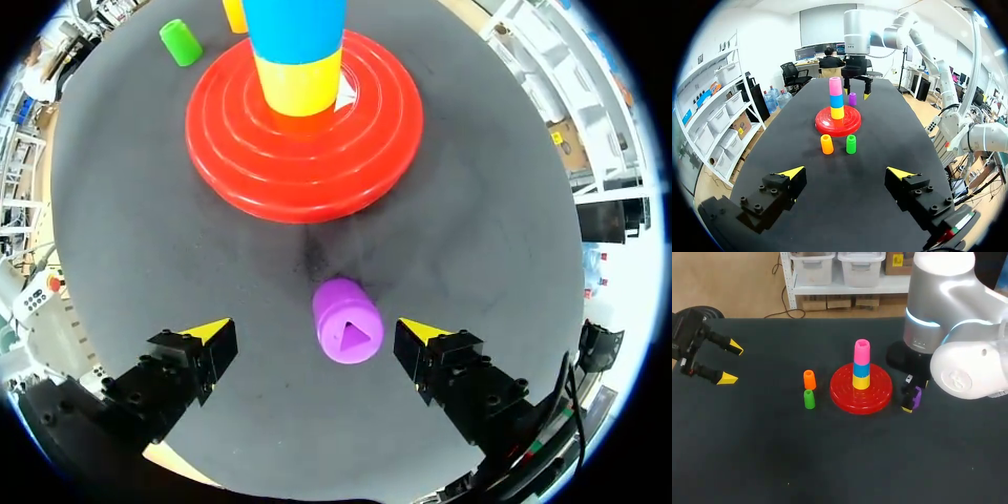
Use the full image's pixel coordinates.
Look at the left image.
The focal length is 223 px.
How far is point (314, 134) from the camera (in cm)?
11.6
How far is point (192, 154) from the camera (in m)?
0.12
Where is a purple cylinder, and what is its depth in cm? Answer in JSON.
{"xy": [346, 320], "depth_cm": 8.8}
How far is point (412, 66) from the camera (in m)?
0.14
